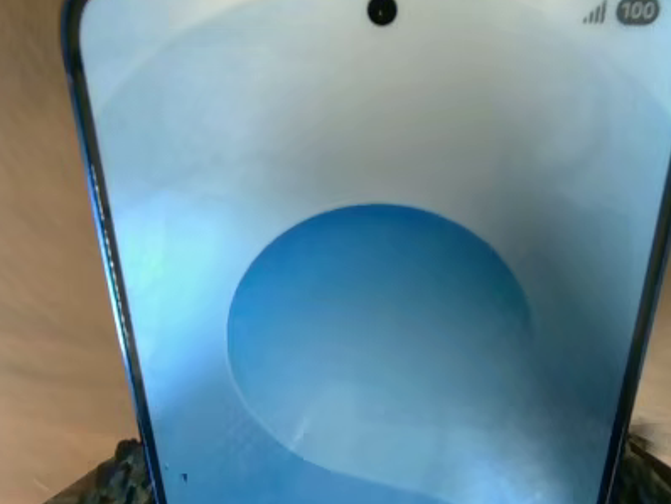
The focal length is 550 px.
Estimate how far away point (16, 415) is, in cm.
22.3
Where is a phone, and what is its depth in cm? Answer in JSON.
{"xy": [386, 149], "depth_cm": 6.6}
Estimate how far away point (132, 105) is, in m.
0.067
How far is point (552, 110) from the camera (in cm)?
6.4
